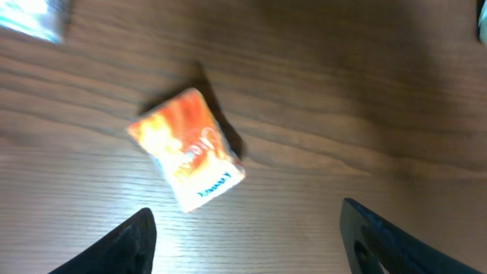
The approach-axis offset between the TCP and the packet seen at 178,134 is 7 cm.
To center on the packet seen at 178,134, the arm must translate left.
